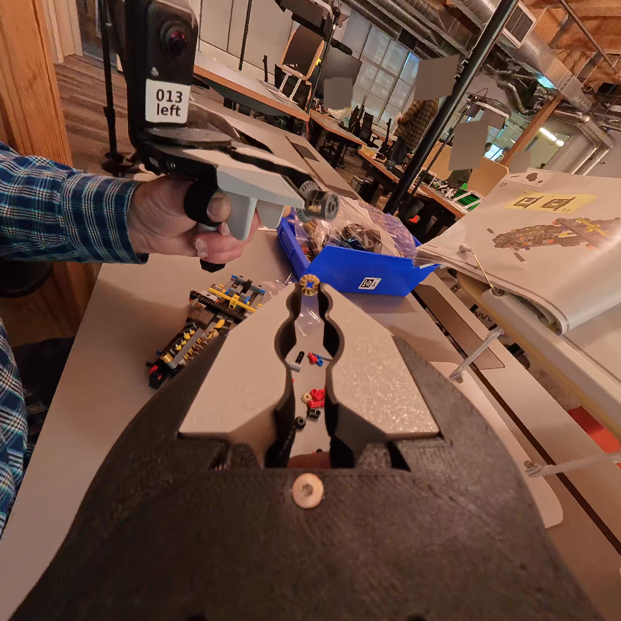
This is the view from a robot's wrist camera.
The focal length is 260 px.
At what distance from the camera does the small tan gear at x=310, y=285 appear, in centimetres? 14.9
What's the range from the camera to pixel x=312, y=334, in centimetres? 39.3
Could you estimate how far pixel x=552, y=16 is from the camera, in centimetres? 442.8
